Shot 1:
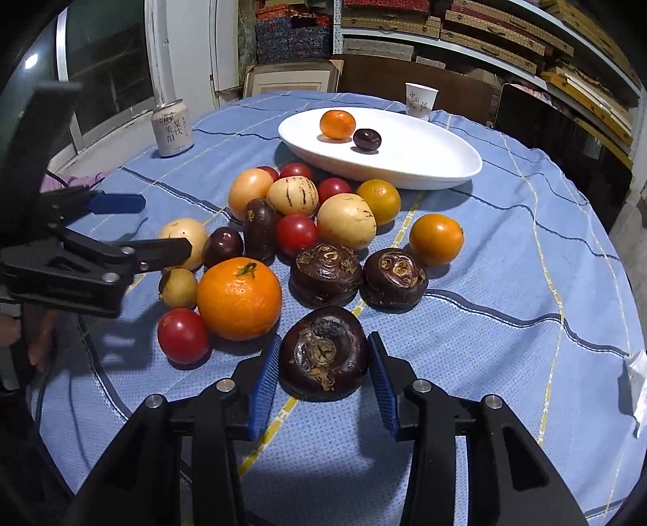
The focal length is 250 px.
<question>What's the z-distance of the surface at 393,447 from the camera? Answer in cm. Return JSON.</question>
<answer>{"value_cm": 9.4}</answer>
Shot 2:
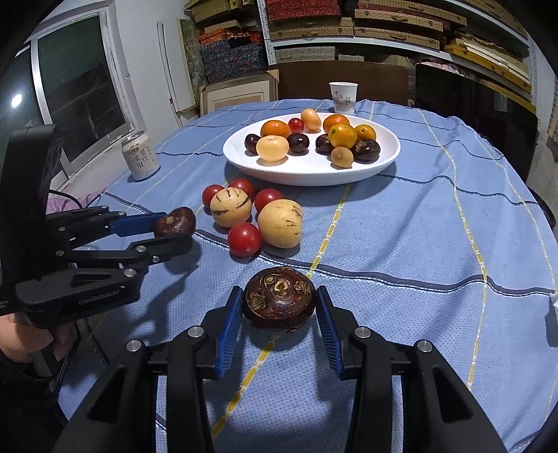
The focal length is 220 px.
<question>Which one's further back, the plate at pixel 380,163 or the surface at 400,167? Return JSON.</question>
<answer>{"value": "surface at 400,167"}</answer>
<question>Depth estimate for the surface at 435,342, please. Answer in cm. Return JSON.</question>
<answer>{"value_cm": 10.4}</answer>
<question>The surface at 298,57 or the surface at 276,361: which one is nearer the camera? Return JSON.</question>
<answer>{"value": "surface at 276,361"}</answer>
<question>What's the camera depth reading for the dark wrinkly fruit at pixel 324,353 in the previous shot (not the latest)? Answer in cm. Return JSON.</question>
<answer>{"value_cm": 11.0}</answer>
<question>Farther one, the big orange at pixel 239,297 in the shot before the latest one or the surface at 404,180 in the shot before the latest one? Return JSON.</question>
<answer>{"value": "surface at 404,180 in the shot before the latest one"}</answer>
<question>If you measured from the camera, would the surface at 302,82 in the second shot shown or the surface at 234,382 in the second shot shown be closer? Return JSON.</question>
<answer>{"value": "surface at 234,382 in the second shot shown"}</answer>
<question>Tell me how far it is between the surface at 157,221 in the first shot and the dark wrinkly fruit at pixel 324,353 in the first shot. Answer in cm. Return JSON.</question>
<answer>{"value_cm": 21.2}</answer>
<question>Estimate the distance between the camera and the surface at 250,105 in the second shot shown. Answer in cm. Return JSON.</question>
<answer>{"value_cm": 63.0}</answer>
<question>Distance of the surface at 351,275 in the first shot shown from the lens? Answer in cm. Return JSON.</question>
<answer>{"value_cm": 14.2}</answer>
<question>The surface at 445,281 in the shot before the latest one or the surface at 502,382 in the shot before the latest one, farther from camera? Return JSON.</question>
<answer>{"value": "surface at 445,281 in the shot before the latest one"}</answer>
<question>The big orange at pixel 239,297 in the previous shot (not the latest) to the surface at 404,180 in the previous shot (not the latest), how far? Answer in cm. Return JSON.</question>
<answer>{"value_cm": 16.5}</answer>
